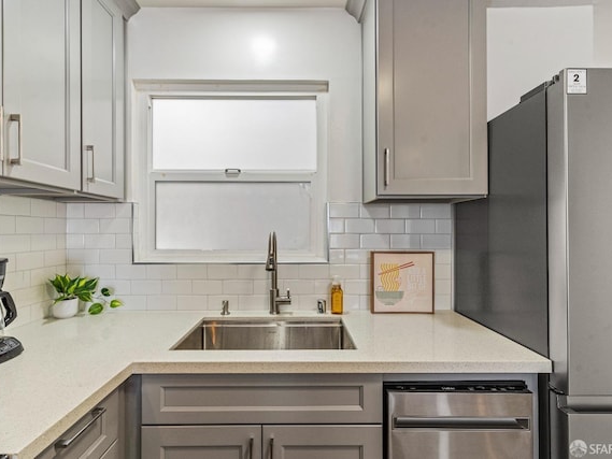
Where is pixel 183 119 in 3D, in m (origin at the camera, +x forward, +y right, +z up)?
(2.23, -0.64, 0.57)

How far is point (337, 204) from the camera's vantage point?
2.16 m

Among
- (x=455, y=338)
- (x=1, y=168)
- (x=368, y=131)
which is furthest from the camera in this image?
(x=368, y=131)

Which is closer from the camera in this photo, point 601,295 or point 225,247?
point 601,295

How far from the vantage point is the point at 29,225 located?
6.01 ft

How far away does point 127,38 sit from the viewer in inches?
83.1

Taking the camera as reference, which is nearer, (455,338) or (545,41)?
(455,338)

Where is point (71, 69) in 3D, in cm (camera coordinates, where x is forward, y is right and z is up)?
(156, -86, 59)

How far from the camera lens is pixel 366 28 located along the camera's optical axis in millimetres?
2008

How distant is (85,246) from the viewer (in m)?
2.13

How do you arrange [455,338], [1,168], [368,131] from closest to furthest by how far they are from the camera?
[1,168] → [455,338] → [368,131]

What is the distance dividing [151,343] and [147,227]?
81cm

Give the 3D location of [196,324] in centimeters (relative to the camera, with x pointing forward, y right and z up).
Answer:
(190, -49, -42)

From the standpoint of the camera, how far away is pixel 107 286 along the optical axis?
213cm

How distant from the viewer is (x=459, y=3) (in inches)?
69.4

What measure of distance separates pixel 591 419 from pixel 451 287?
94 cm

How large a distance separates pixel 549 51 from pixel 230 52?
154 centimetres

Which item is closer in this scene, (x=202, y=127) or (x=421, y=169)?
(x=421, y=169)

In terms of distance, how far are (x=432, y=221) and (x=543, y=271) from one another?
83 cm

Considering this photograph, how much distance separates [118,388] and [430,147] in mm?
1431

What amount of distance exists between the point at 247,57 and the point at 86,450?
70.2 inches

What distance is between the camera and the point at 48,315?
1.98 meters

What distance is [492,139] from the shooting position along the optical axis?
1735mm
